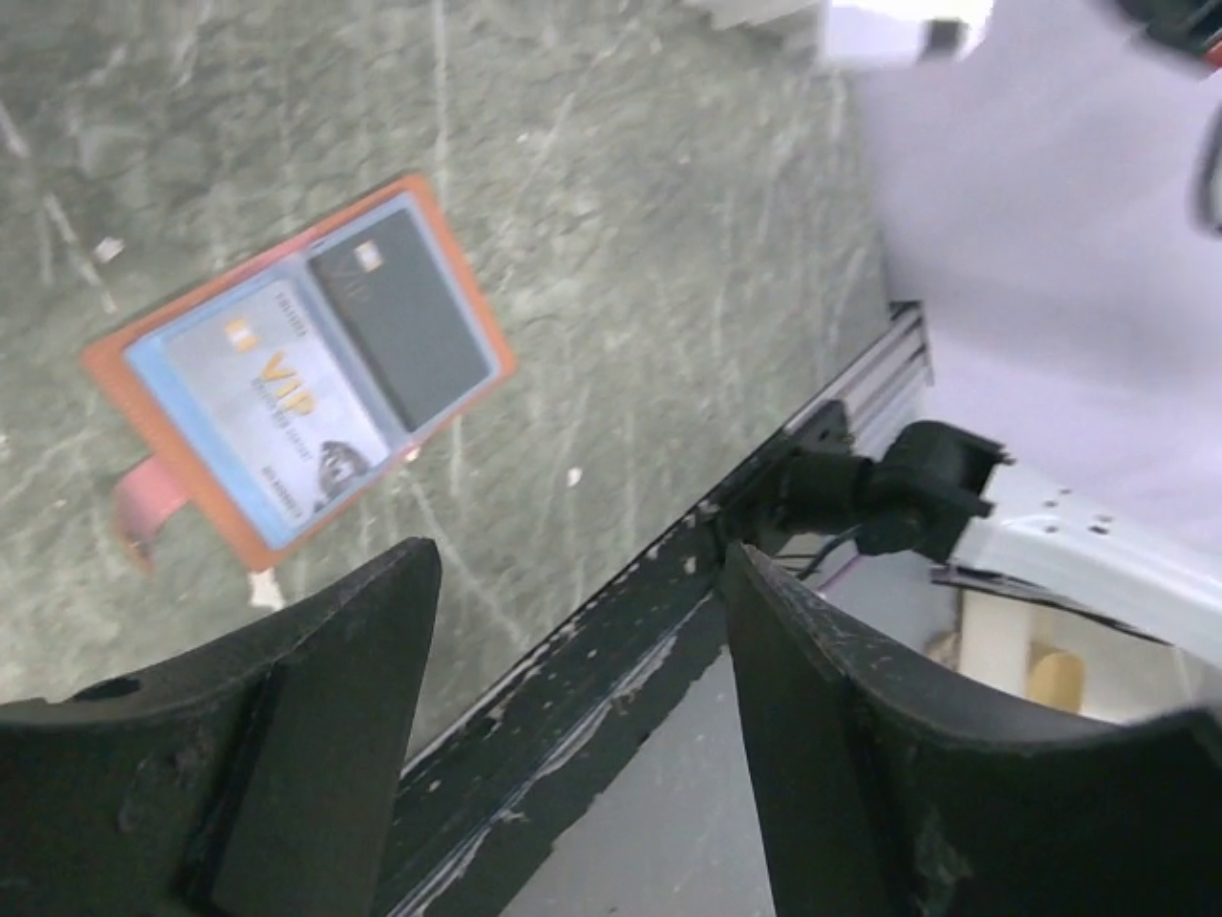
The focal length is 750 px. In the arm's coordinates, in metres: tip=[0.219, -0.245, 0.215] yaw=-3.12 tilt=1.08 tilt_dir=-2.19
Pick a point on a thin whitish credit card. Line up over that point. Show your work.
Thin whitish credit card: pixel (256, 363)
Spot straight below the gripper: (230, 481)
Offset right in the image ≈ 0.010 m
Offset up in the image ≈ 0.046 m
Image right, in the arm's axes = (cos(yaw), sin(yaw)) = (cos(-3.12), sin(-3.12)) = (-1.000, -0.022)
Image up, in the arm's axes = (-sin(yaw), cos(yaw)) = (0.022, -1.000)
Move = offset right * image right + offset up * image up = 0.010 * (-1.000, -0.022) + 0.046 * (0.022, -1.000) = (-0.009, -0.046) m
New position = tip + move = (0.219, -0.245) + (-0.009, -0.046) = (0.210, -0.291) m
Length of the move = sqrt((-0.009)^2 + (-0.046)^2) = 0.047 m
Lined up before the move (within 0.02 m)? 0.047 >= 0.02, so no
